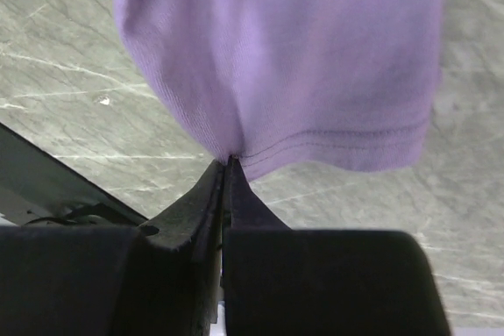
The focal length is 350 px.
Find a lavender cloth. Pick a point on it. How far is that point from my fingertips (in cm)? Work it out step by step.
Where the fingertips would meet: pixel (226, 166), depth ≈ 14.9 cm
Lavender cloth: pixel (282, 32), depth ≈ 11.9 cm
Ahead = object depth − fingertip depth = 11.9 − 14.9 = -3.0 cm
Right of the fingertips ≈ 2.1 cm
Down from the fingertips ≈ -5.0 cm
Straight-line distance = √(ahead² + right² + down²) = √((-3.0)² + 2.1² + (-5.0)²) = 6.2 cm
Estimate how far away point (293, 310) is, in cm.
2.9
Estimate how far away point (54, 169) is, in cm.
22.0
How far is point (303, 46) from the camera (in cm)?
12.2
